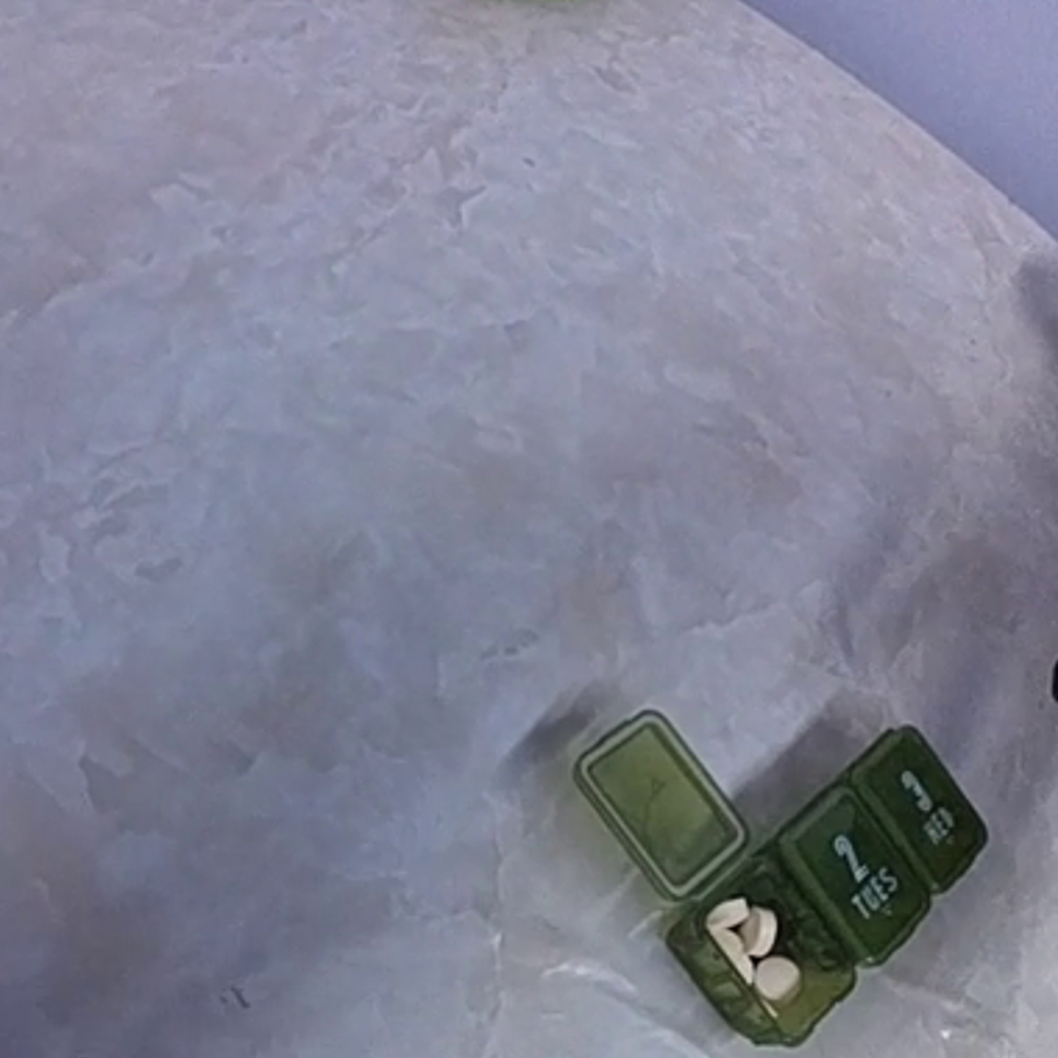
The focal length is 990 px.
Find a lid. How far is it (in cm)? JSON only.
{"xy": [647, 783], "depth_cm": 22.3}
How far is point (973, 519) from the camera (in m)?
0.321
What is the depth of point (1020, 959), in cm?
25.0
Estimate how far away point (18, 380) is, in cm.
24.9
